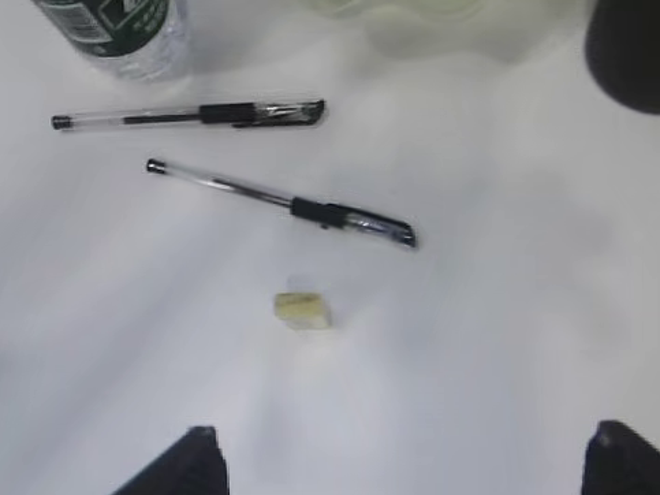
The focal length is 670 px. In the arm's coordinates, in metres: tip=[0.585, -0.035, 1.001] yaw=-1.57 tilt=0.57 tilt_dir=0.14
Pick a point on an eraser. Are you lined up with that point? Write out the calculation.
Eraser: at (302, 309)
Spot straight below the gripper: (429, 410)
Error right in the image ≈ -0.059 m
Error up in the image ≈ 0.048 m
Image right, in the arm's axes = (cos(yaw), sin(yaw)) = (cos(-1.57), sin(-1.57)) = (0.001, -1.000)
Image up, in the arm's axes = (-sin(yaw), cos(yaw)) = (1.000, 0.001)
Move = error right · image right + error up · image up = -0.059 · (0.001, -1.000) + 0.048 · (1.000, 0.001) = (0.048, 0.059) m
New position = tip + move = (0.585, -0.035) + (0.048, 0.059) = (0.633, 0.024) m
Distance to move = √(0.048² + 0.059²) = 0.076 m
Lined up (within 0.02 m)? 0.076 ≥ 0.02, so no
